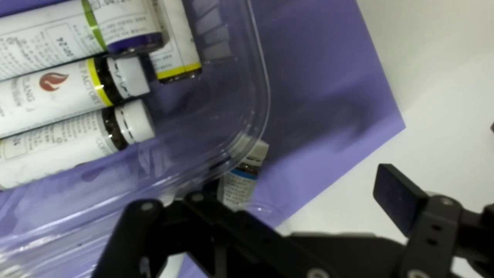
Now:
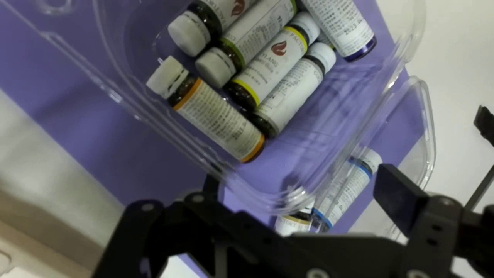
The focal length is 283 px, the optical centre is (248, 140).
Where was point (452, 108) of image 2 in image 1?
[454, 104]
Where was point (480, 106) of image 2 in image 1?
out of view
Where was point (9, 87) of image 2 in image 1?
out of view
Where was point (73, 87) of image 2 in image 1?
out of view
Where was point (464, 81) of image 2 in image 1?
[483, 68]
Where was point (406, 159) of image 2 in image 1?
[362, 164]
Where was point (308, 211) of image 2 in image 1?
hidden
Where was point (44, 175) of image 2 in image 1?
out of view
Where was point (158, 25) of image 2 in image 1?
out of view
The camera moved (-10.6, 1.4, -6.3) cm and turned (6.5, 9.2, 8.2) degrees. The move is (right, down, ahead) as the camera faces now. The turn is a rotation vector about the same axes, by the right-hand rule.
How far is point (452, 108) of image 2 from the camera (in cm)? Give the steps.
Match in image 1: (454, 104)
Lens distortion: small
Without the rotation = (454, 104) rotated by (-6.5, -9.2, -8.2) degrees = (385, 115)
Parallax in x = 385 - 452 = -67 px
Pixels from centre = 385 - 248 = 137 px
Depth = (focal length * move right - pixels from centre * move ahead) / parallax = (283 * (-10.6) - 137 * (-6.3)) / (-67) = (-2999.8 - (-863.1)) / (-67) = -2136.7 / (-67) = 31.9 cm
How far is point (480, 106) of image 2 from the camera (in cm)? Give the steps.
Match in image 1: out of view, so can't triangulate
Estimated depth: about 34.6 cm
